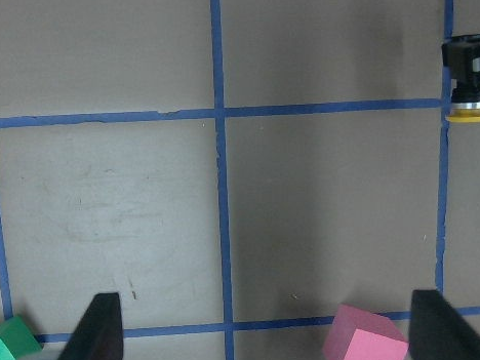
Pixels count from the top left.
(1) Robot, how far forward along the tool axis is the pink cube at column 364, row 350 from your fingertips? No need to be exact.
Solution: About 0.30 m along the axis.
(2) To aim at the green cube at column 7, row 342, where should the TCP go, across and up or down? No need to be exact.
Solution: Adjust 0.25 m left and 0.19 m down.
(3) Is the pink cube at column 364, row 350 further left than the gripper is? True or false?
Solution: False.
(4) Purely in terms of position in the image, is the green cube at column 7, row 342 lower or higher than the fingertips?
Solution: The green cube at column 7, row 342 is lower in the image.
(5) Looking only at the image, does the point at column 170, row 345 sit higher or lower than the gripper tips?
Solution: The point at column 170, row 345 is lower in the image.
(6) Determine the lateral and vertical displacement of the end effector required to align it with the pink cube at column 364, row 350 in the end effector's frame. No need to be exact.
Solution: The gripper should go 0.12 m right and 0.20 m down.
